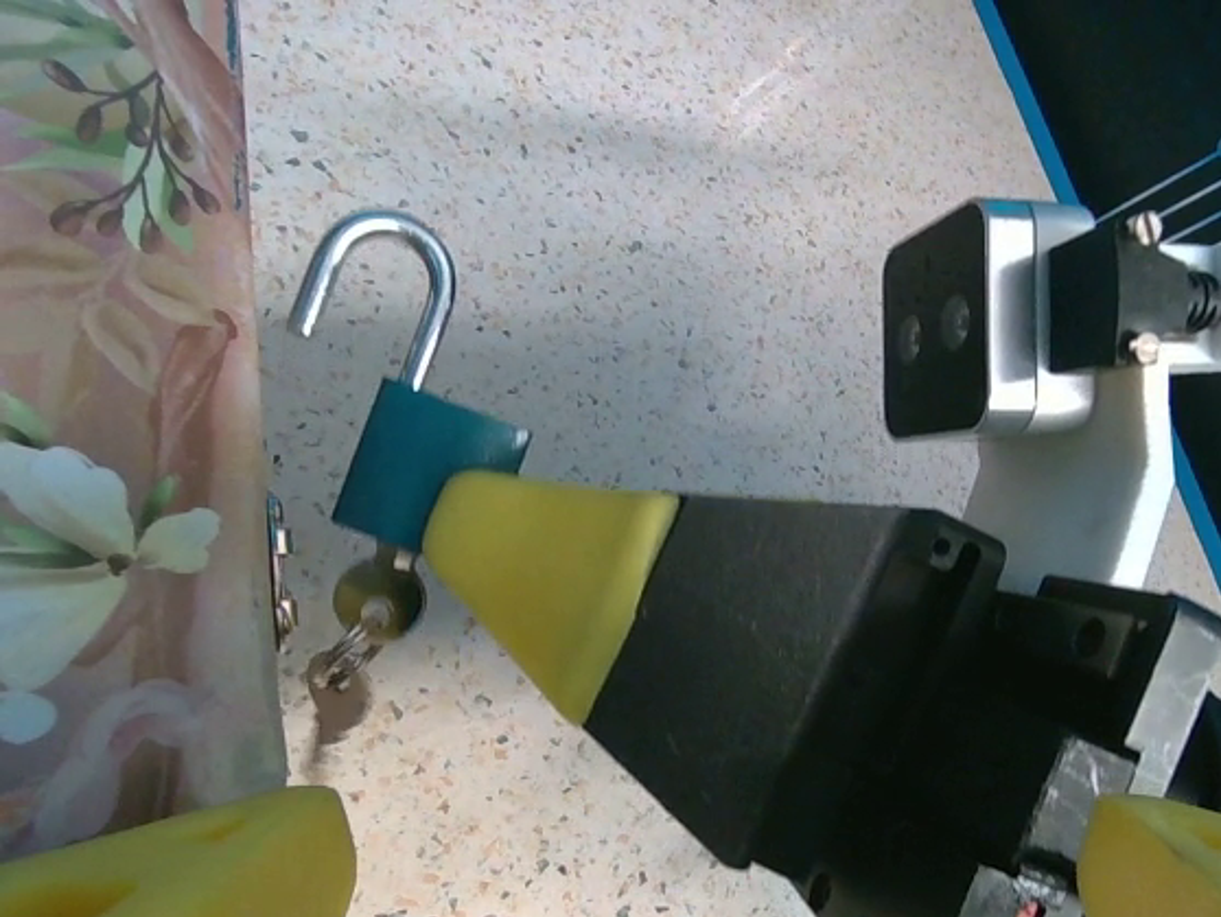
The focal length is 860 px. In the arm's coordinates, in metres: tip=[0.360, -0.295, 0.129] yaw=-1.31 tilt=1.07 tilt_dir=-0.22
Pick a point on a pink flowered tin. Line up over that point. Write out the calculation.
Pink flowered tin: at (110, 438)
Where the gripper would land: (343, 860)
Offset right in the image: about -0.063 m
Offset up in the image: about 0.043 m
Image right, in the arm's axes = (cos(yaw), sin(yaw)) = (cos(-1.31), sin(-1.31)) = (0.258, -0.966)
Image up, in the arm's axes = (-sin(yaw), cos(yaw)) = (0.966, 0.258)
Move = offset right * image right + offset up * image up = -0.063 * (0.258, -0.966) + 0.043 * (0.966, 0.258) = (0.025, 0.072) m
Goal = tip + move = (0.360, -0.295) + (0.025, 0.072) = (0.385, -0.223) m
Length of the move = sqrt(0.025^2 + 0.072^2) = 0.076 m
Lined up before the move (within 0.02 m)? 0.076 >= 0.02, so no
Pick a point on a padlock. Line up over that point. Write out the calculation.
Padlock: at (427, 465)
Where the gripper would land: (343, 860)
Offset right in the image: about -0.024 m, after correcting for the viewing angle (in raw pixels, the point is right of the landing spot)
Offset up in the image: about 0.054 m
Image right, in the arm's axes = (cos(yaw), sin(yaw)) = (cos(-1.31), sin(-1.31)) = (0.258, -0.966)
Image up, in the arm's axes = (-sin(yaw), cos(yaw)) = (0.966, 0.258)
Move = offset right * image right + offset up * image up = -0.024 * (0.258, -0.966) + 0.054 * (0.966, 0.258) = (0.046, 0.037) m
Goal = tip + move = (0.360, -0.295) + (0.046, 0.037) = (0.406, -0.258) m
Length of the move = sqrt(0.046^2 + 0.037^2) = 0.059 m
Lined up before the move (within 0.02 m)? 0.059 >= 0.02, so no
